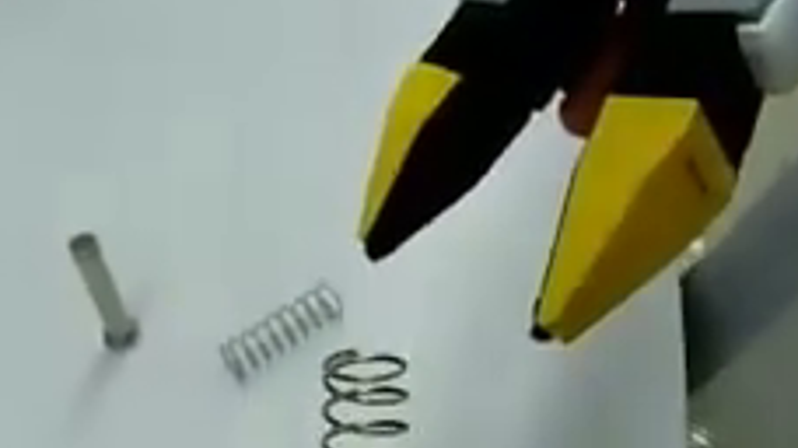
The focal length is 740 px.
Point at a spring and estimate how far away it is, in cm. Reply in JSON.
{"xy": [299, 316], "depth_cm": 29.1}
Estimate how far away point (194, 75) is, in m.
0.43
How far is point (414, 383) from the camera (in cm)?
27.6
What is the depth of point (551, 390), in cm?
27.2
